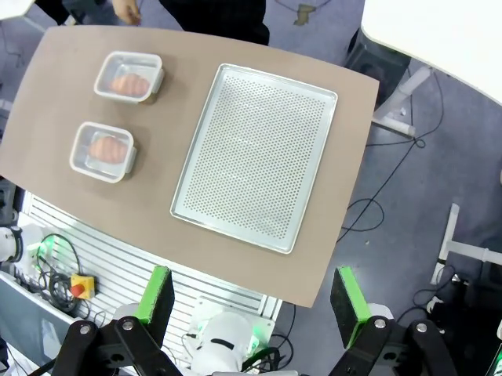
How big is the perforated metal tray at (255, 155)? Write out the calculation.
Actual span ≈ 41.1 cm
Edge pixels: (229, 236), (279, 76)
Apparent span = √((279 - 229)² + (236 - 76)²) = 168 px
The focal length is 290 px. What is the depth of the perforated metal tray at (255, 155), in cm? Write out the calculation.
Distance = focal length × actual span / apparent span = 290 × 41.1 / 168 = 70.9 cm
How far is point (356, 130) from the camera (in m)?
0.648
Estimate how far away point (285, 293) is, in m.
0.651
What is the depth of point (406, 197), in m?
1.462
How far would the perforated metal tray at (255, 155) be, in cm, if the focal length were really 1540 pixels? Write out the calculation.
Distance = focal length × actual span / apparent span = 1540 × 41.1 / 168 = 376.8 cm
